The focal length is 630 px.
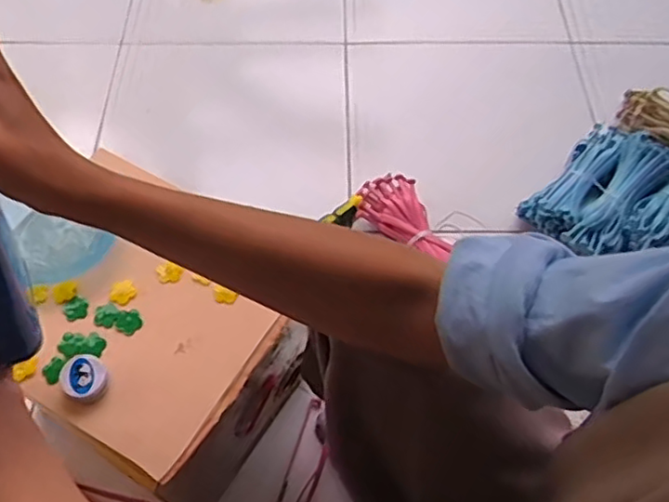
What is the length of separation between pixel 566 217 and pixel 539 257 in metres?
0.561

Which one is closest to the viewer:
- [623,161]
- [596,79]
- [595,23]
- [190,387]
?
[190,387]

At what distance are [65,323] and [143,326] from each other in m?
0.071

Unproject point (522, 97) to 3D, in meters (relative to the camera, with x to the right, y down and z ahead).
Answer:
(0.345, -0.282, 1.171)

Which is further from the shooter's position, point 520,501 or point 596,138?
point 596,138

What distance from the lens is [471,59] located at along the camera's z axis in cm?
111.9

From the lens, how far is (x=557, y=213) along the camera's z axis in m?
0.839

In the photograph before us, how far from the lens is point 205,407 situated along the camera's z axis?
1.718 feet

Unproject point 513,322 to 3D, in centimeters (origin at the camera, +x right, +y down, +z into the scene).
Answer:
(8.5, 3.4, 30.2)

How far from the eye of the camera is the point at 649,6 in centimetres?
137.2

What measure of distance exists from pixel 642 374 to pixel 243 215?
21.8cm

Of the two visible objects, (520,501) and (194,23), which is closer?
(520,501)

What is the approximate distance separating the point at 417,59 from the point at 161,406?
818 mm

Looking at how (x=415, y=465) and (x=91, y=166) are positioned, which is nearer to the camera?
(x=91, y=166)

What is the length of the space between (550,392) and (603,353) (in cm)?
4.3

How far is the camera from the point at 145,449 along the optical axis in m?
0.508

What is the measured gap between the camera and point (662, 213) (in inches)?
33.25

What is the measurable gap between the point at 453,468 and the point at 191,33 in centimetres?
96.8

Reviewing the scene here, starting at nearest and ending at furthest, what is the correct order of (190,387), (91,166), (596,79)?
(91,166) → (190,387) → (596,79)

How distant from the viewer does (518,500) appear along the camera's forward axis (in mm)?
430

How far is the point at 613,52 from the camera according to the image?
1083 mm

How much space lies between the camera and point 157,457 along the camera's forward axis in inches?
19.87

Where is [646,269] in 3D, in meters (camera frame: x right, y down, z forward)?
(0.137, 0.008, 0.282)
